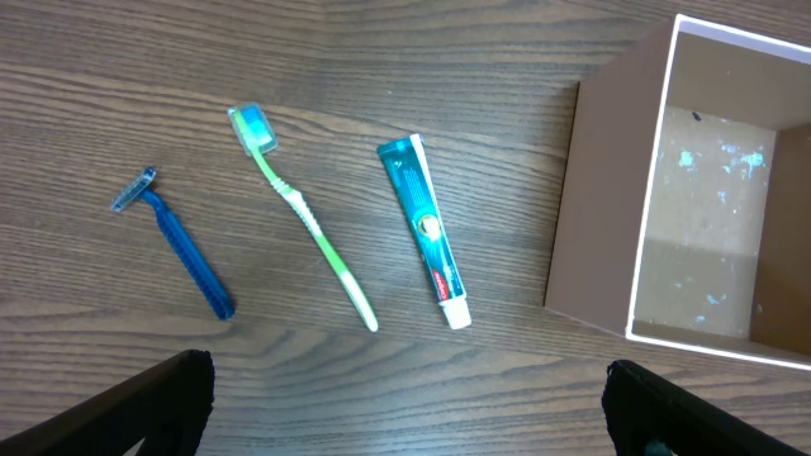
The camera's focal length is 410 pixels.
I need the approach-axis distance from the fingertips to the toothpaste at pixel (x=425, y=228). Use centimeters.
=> Roughly 19.4 centimeters.
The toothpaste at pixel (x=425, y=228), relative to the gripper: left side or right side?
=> Right.
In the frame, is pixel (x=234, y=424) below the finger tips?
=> Yes.
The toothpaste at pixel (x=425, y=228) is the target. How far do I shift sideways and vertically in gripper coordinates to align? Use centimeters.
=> 1.4 centimeters right; 5.7 centimeters down.
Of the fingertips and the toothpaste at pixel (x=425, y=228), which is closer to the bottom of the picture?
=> The fingertips.
